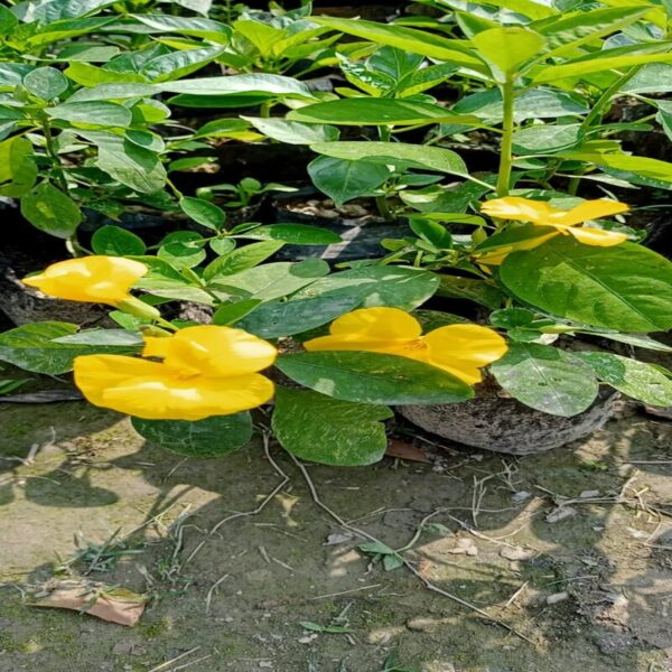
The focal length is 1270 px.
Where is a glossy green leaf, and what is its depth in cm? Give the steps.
Position in the image: (373, 378)
Edges: (277, 364), (472, 391)
Apparent size = √((472 - 277)² + (391 - 364)²) = 197 px
Real size ≈ 9.3 cm
Depth = focal length × real size / apparent size = 1270 × 9.3 / 197 = 60.0 cm
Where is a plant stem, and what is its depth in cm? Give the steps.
Position in the image: (506, 139)
Edges: (501, 197), (510, 80)
Apparent size = √((510 - 501)² + (197 - 80)²) = 117 px
Real size ≈ 6.3 cm
Depth = focal length × real size / apparent size = 1270 × 6.3 / 117 = 68.4 cm
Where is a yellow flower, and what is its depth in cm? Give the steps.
Position in the image: (182, 376)
Edges: (78, 385), (273, 361)
Apparent size = √((273 - 78)² + (385 - 361)²) = 196 px
Real size ≈ 8.4 cm
Depth = focal length × real size / apparent size = 1270 × 8.4 / 196 = 54.4 cm
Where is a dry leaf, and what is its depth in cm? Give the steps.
Position in the image: (94, 602)
Edges: (35, 596), (143, 608)
Apparent size = √((143 - 35)² + (608 - 596)²) = 109 px
Real size ≈ 5.9 cm
Depth = focal length × real size / apparent size = 1270 × 5.9 / 109 = 68.7 cm
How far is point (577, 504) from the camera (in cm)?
76.0
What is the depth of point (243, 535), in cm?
73.6
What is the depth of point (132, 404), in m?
0.53
